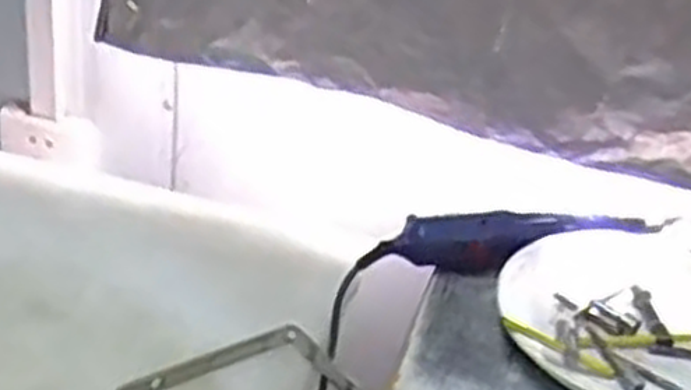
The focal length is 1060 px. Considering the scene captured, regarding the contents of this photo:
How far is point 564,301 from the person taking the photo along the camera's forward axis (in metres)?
0.773

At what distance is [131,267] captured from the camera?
75.0 centimetres

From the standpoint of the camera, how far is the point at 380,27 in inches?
33.46

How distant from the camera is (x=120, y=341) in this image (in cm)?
68.7

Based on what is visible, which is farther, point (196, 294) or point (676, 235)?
point (676, 235)

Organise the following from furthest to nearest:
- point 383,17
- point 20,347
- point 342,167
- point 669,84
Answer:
point 342,167 → point 383,17 → point 669,84 → point 20,347

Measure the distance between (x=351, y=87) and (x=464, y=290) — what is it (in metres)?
0.200

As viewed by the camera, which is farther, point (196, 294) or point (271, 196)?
point (271, 196)

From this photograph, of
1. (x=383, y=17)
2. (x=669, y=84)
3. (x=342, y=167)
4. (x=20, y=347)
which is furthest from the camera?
(x=342, y=167)

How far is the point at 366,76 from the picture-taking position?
2.844 feet

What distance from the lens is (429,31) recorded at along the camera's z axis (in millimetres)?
831

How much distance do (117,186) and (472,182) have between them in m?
0.295

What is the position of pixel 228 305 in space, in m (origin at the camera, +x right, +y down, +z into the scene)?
(-0.081, 0.076, 0.725)

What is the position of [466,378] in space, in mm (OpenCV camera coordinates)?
(82, 124, 710)

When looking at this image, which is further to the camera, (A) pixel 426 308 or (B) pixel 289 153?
(B) pixel 289 153

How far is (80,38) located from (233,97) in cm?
15.2

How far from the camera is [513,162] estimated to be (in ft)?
2.803

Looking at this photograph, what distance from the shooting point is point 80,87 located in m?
0.995

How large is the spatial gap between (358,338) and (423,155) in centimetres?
18.9

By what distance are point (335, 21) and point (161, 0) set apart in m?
0.143

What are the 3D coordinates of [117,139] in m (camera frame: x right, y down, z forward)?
(-0.219, -0.053, 1.021)

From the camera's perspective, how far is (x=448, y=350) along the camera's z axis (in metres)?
0.733

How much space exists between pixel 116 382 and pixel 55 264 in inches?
5.06
